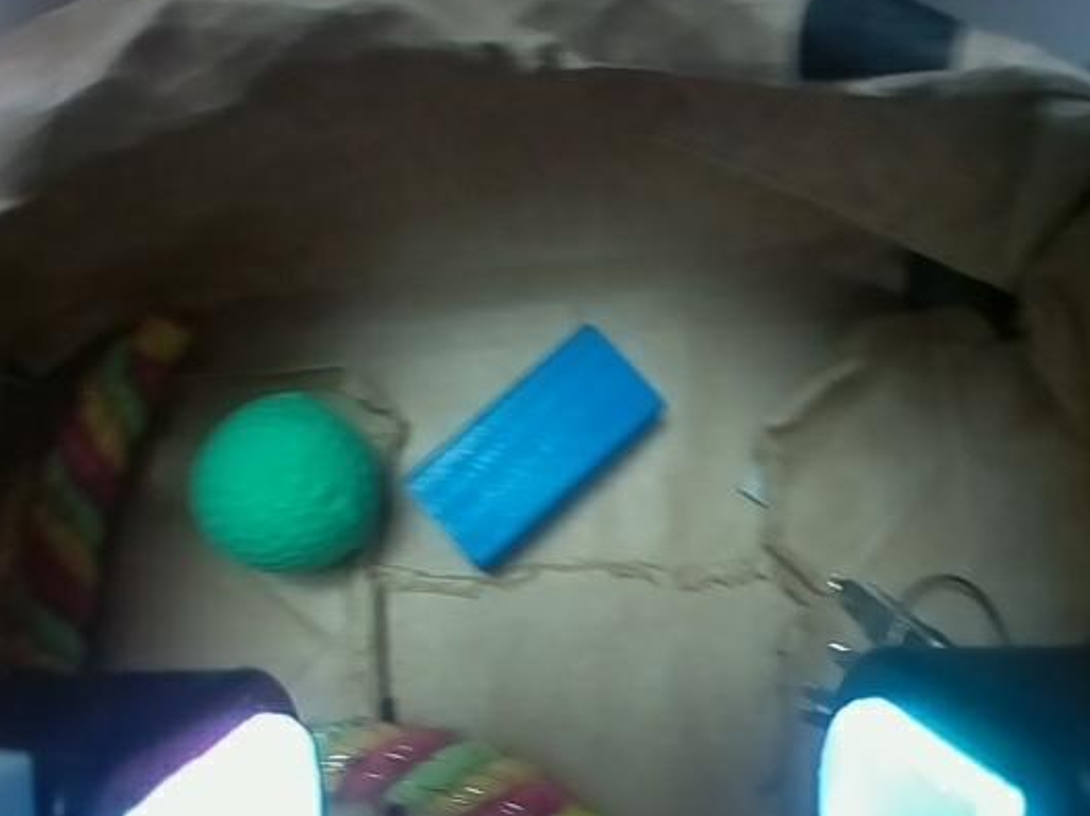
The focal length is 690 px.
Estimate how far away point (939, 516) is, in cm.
17.6
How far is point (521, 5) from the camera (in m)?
0.105
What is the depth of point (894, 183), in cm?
11.5
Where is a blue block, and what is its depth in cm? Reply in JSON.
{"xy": [533, 446], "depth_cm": 16.9}
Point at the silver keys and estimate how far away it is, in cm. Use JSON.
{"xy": [890, 616], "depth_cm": 17.4}
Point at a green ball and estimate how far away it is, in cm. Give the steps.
Position in the image: (289, 481)
Edges: (189, 480), (388, 480)
Apparent size = 388 − 189 = 199 px
Real size ≈ 4.3 cm
Depth = focal length × real size / apparent size = 690 × 4.3 / 199 = 14.9 cm
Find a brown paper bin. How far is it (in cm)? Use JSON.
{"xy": [537, 114], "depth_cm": 13.9}
